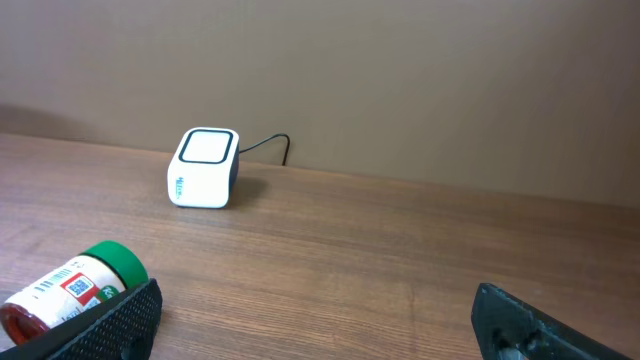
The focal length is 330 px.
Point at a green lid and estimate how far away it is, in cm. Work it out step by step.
Pixel: (110, 251)
Edge pixels: (112, 269), (127, 249)
Size in the image = √((127 − 112)² + (269 − 249)²) = 25 px
Actual size ≈ 2.1 cm
Depth = focal length × actual size / size in the image = 330 × 2.1 / 25 = 27.7 cm
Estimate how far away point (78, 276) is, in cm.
25.6
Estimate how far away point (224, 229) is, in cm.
44.0
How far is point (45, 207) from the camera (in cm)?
45.6
